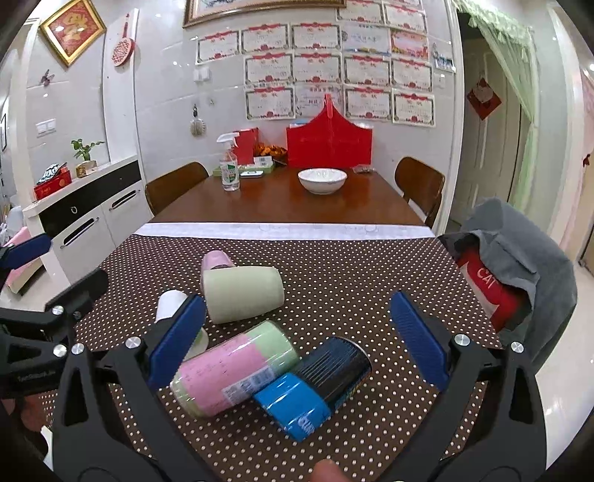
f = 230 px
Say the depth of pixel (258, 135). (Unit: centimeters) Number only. 122.1
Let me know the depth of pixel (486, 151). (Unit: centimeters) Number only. 150.8
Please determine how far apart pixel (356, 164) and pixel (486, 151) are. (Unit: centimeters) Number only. 158.6
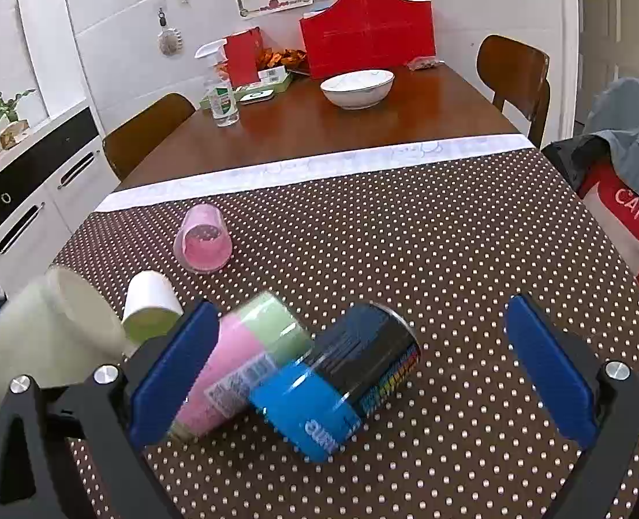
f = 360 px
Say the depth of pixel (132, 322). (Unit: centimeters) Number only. 28.8
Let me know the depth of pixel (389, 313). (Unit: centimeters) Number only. 24.0
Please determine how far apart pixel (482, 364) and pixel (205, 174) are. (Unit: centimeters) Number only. 56.3
